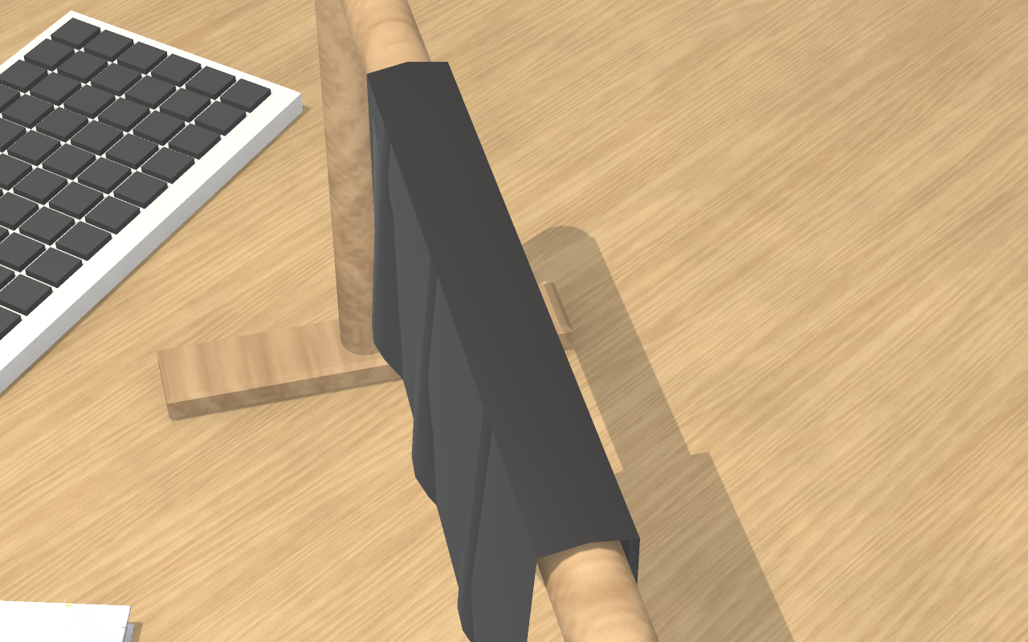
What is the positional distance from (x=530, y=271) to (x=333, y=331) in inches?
11.48

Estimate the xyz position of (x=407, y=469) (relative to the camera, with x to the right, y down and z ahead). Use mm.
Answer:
(-40, 55, 780)

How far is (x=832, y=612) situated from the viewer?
2.393 ft

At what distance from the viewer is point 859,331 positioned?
0.835m

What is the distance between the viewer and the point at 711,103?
946mm

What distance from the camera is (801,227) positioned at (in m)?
0.882

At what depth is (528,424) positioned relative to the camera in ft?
1.619

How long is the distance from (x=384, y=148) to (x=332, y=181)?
0.562 feet

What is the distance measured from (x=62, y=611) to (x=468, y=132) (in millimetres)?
249

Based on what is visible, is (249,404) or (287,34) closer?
(249,404)

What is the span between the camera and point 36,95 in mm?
924

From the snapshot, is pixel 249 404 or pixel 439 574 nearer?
pixel 439 574

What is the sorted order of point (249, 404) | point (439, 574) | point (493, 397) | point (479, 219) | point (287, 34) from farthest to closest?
point (287, 34) > point (249, 404) > point (439, 574) > point (479, 219) > point (493, 397)

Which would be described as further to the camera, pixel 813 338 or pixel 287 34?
pixel 287 34

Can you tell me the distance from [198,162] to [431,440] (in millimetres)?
353

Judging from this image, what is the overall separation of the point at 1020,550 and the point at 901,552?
0.140 feet

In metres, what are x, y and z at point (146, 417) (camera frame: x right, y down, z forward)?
(-0.141, 0.037, 0.799)

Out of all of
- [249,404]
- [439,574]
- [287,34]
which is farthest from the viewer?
[287,34]

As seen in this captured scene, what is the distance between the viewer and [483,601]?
525mm

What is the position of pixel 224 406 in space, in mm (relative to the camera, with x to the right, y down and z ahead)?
(-111, 33, 799)

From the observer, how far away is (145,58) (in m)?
0.942

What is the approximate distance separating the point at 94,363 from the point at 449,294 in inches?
12.93

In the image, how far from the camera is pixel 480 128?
93.2 centimetres
